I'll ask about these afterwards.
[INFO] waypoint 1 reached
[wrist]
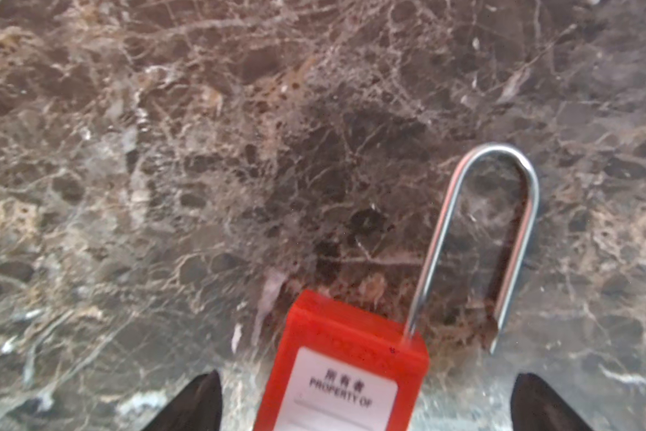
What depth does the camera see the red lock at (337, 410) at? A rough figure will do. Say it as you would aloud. four inches
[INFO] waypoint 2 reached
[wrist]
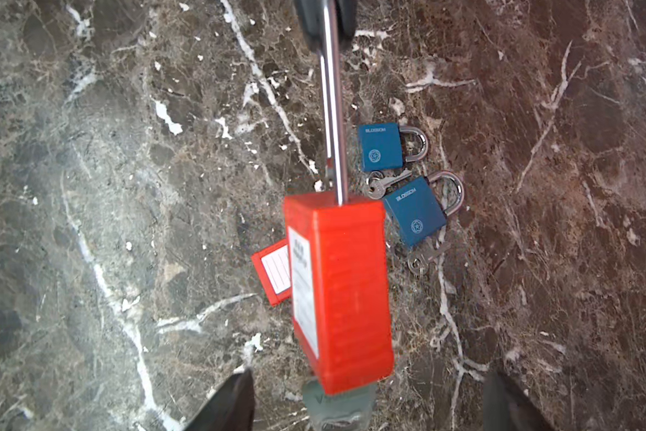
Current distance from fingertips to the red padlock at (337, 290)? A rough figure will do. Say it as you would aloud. one inch
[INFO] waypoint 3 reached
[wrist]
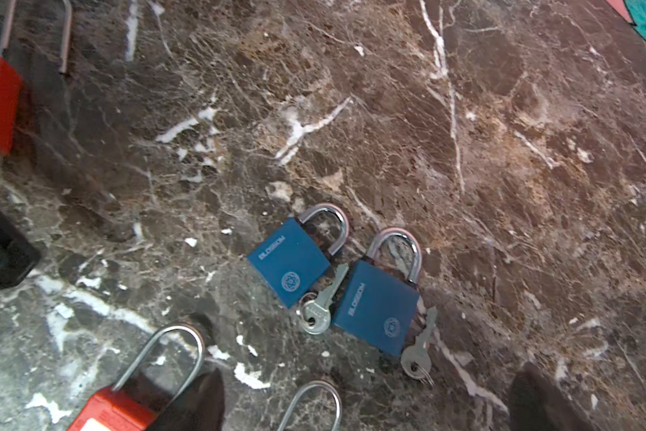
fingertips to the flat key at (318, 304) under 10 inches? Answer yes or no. yes
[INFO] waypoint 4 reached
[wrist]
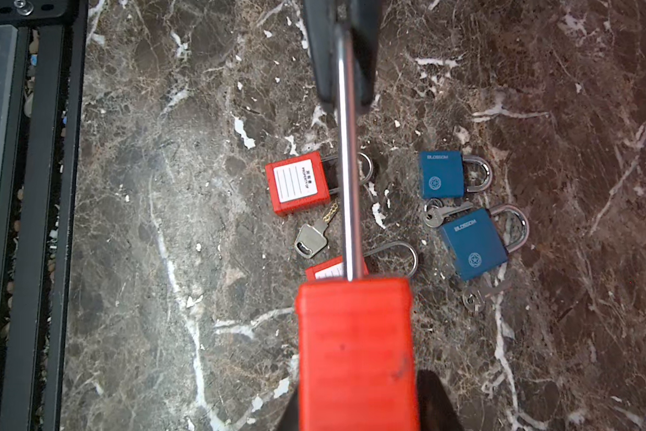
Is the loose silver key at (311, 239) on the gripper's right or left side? left
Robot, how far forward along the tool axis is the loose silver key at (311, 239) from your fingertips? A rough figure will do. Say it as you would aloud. seven inches
